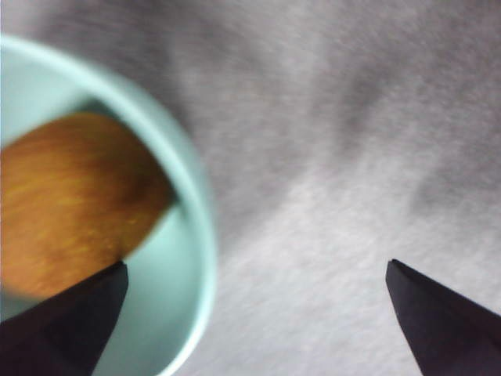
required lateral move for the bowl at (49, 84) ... left
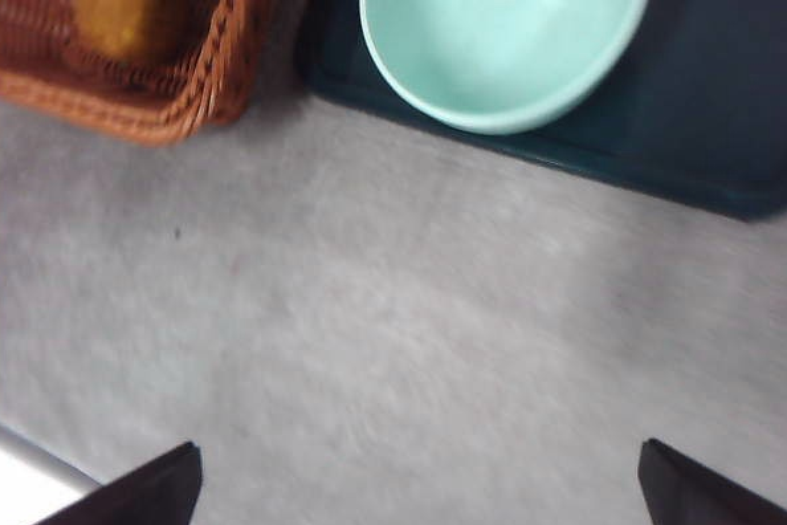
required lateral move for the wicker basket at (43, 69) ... left
